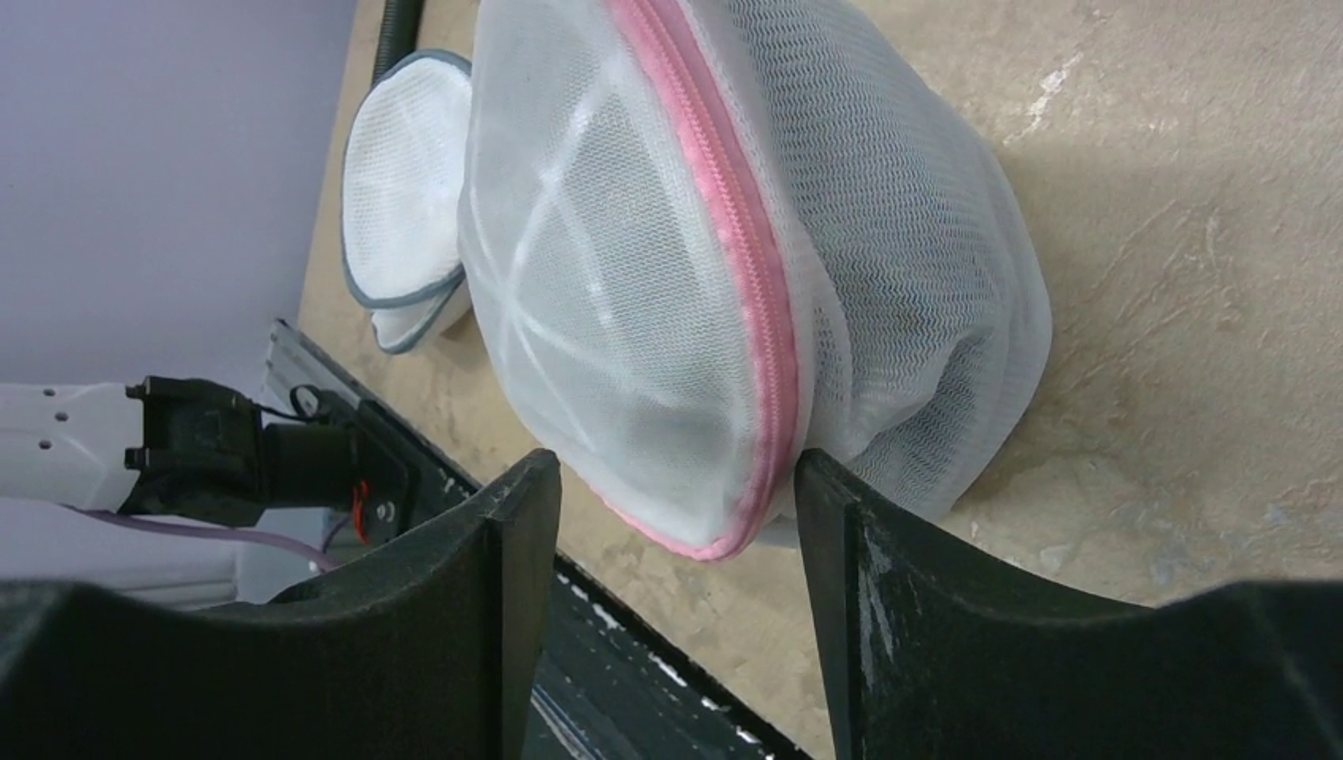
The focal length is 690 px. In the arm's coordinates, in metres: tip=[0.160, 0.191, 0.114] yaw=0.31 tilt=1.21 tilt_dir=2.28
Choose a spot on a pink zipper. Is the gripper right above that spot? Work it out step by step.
Pink zipper: pixel (673, 56)
Where the gripper would land: (677, 461)
Offset right in the picture ~ 0.032 m
Offset up in the picture ~ 0.066 m
Picture right, in the arm's axes = (cos(yaw), sin(yaw)) = (cos(0.31), sin(0.31)) = (0.952, 0.305)
Picture up, in the arm's axes = (-sin(yaw), cos(yaw)) = (-0.305, 0.952)
Move = offset right * picture right + offset up * picture up = 0.032 * (0.952, 0.305) + 0.066 * (-0.305, 0.952) = (0.010, 0.073) m
Target = tip + move = (0.160, 0.191) + (0.010, 0.073) = (0.170, 0.264) m
Distance to move = sqrt(0.010**2 + 0.073**2) = 0.074 m
Lined up (within 0.02 m)? 0.074 >= 0.02, so no
